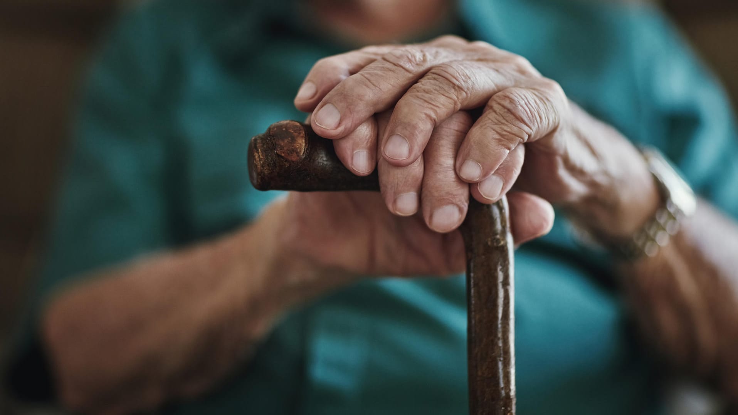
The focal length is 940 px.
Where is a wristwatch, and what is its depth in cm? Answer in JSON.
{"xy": [662, 218], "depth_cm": 64.5}
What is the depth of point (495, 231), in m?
0.459
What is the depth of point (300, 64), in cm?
76.3
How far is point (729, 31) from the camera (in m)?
0.939
